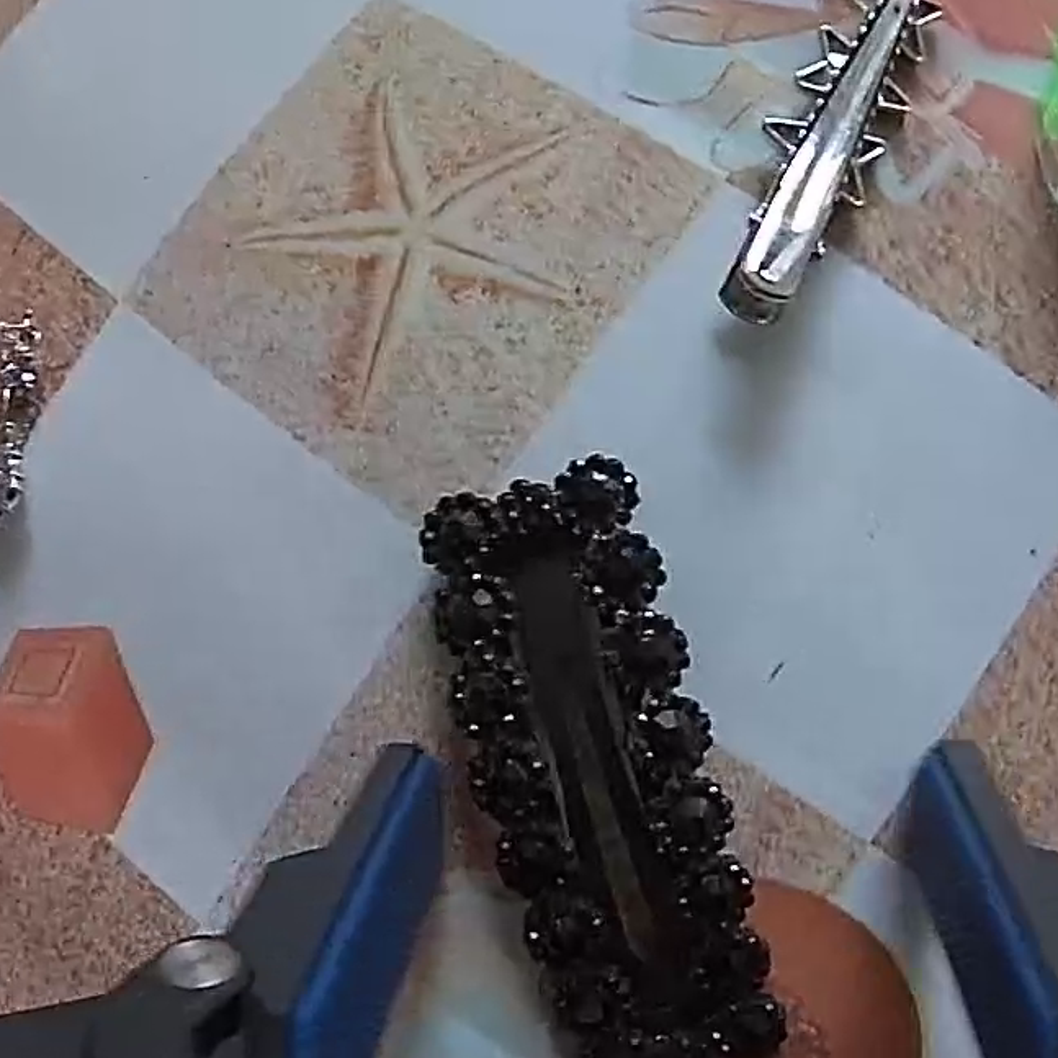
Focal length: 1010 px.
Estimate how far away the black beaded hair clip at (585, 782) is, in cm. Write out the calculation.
Actual span ≈ 2.8 cm
Edges: (484, 810), (706, 749)
Apparent span = √((706 - 484)² + (810 - 749)²) = 230 px
Depth = focal length · actual span / apparent span = 1010 · 2.8 / 230 = 12.3 cm
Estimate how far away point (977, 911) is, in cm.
9.1
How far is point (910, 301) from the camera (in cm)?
13.4
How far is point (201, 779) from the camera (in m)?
0.125
